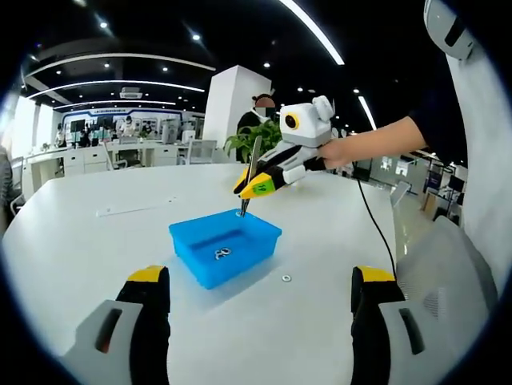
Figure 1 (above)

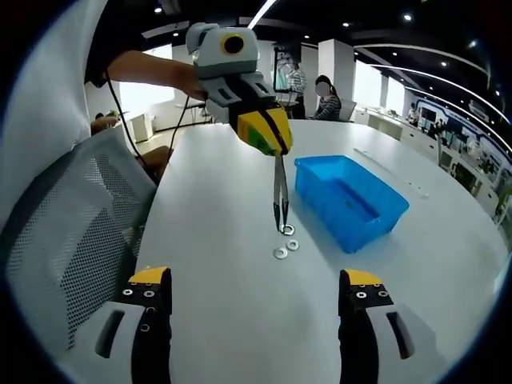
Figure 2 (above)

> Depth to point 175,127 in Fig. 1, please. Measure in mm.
2986
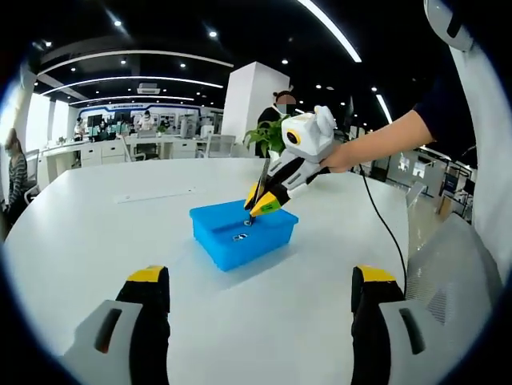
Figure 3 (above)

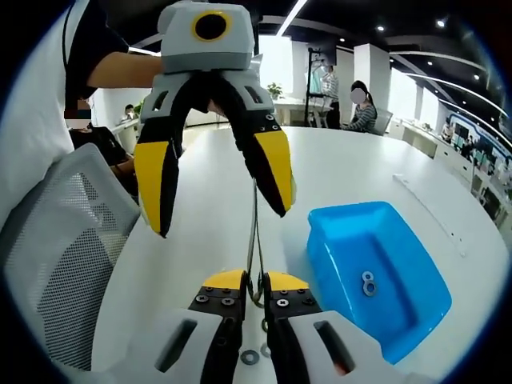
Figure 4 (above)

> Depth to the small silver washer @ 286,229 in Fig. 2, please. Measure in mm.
213
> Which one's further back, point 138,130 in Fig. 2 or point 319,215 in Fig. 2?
point 138,130 in Fig. 2
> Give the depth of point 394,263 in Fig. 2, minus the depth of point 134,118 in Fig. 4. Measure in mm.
-2453
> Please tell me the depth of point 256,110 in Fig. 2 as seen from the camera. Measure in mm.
147
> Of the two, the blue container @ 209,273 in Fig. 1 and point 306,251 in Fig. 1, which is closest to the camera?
blue container @ 209,273 in Fig. 1
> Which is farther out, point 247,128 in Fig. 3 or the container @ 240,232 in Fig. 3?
point 247,128 in Fig. 3
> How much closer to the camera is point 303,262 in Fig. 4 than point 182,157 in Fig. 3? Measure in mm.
2308
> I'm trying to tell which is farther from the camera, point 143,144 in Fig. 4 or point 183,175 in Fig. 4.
point 183,175 in Fig. 4
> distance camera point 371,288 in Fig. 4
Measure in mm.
129
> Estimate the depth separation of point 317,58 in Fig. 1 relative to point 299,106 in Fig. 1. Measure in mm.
2109
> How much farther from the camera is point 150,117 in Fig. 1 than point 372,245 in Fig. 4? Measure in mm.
4550
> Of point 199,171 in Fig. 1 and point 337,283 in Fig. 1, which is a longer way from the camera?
point 199,171 in Fig. 1
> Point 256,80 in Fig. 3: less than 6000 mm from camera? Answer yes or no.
yes
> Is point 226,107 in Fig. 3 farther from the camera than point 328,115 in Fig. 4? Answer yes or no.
yes
